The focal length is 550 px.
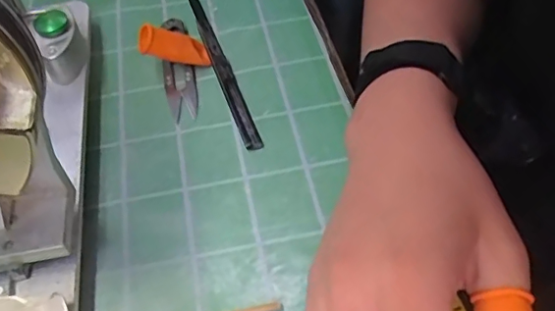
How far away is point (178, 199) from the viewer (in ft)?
1.099

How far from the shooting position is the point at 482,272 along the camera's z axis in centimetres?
22.6

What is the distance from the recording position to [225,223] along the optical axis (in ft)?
1.065

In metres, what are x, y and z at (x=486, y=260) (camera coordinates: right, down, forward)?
(0.083, 0.042, 0.225)

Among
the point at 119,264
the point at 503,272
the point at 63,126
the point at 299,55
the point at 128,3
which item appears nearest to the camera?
the point at 503,272

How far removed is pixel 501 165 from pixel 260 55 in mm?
183

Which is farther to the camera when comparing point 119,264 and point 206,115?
point 206,115

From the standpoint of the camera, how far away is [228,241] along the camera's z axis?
316mm

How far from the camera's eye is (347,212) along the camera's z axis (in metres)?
0.247

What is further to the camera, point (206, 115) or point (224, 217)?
point (206, 115)

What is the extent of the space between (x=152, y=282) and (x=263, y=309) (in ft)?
0.214

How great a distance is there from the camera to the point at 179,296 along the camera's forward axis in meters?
0.299

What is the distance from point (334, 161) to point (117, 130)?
149 mm

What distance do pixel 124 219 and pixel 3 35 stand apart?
160 mm

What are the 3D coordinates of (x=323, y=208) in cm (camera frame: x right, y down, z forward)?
(2.7, 3.1, 32.7)

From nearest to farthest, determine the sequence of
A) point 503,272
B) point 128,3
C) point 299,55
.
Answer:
point 503,272 < point 299,55 < point 128,3

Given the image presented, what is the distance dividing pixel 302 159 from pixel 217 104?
74 millimetres

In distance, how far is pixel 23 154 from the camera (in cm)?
20.2

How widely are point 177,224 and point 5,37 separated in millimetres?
161

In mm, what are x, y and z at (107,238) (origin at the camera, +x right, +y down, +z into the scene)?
(-101, 49, 322)

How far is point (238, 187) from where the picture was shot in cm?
33.9

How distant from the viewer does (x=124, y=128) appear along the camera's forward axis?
36.9 cm
